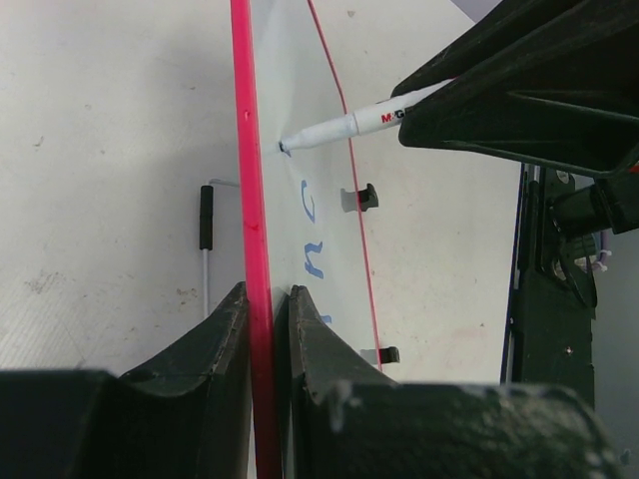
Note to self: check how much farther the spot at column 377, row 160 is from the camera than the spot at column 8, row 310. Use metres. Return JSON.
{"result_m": 0.223}
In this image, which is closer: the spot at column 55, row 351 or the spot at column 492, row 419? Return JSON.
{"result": "spot at column 492, row 419"}
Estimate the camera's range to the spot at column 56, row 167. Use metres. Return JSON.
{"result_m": 0.294}
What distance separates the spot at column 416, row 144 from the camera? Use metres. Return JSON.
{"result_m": 0.165}
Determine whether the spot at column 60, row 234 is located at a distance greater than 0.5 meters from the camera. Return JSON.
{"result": false}
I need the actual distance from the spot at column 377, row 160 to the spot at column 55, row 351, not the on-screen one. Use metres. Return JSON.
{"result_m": 0.354}
